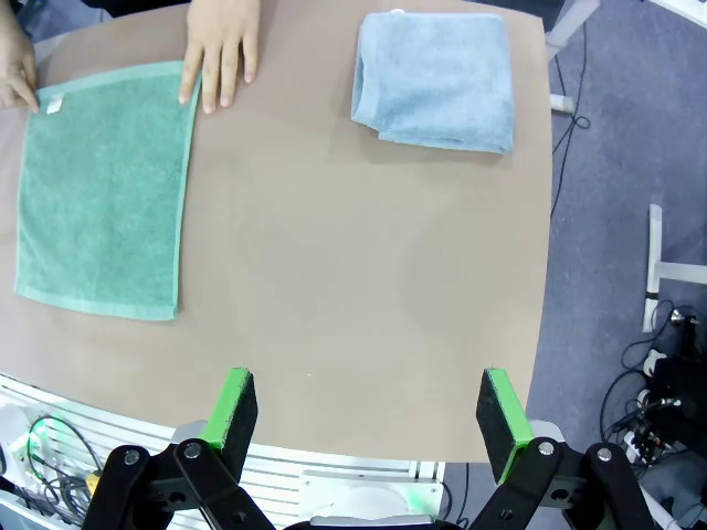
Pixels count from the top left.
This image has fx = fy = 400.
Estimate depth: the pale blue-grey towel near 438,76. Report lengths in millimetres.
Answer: It's 417 millimetres away.
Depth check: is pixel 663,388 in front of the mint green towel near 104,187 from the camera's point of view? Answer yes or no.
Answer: no
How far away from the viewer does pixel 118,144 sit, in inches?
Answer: Looks like 18.2 inches.
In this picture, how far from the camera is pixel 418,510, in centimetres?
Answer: Estimated at 58.9 centimetres.
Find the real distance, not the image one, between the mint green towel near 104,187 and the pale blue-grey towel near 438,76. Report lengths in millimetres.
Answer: 455 millimetres or so.
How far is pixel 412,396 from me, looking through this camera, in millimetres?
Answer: Maybe 461 millimetres.
